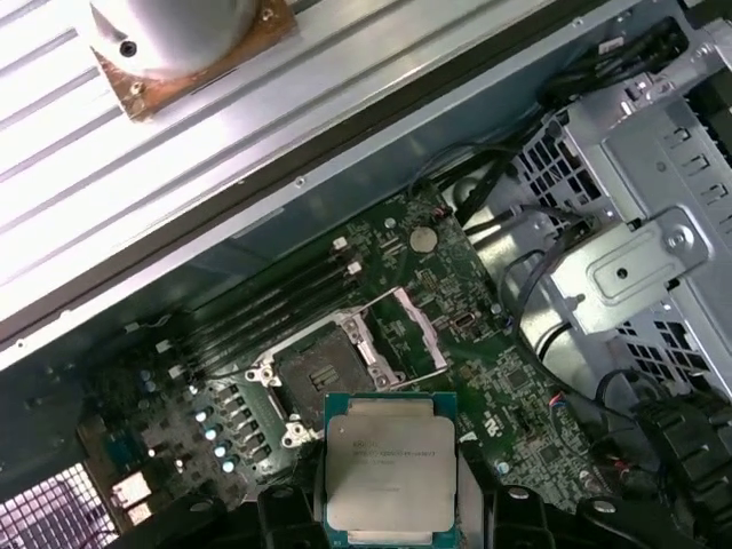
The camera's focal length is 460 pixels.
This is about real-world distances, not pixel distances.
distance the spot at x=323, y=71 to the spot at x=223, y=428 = 292 mm
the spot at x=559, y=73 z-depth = 269 mm
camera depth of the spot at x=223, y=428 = 334 mm
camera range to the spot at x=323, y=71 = 371 mm
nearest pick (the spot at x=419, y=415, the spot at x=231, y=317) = the spot at x=419, y=415
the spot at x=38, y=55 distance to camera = 379 mm
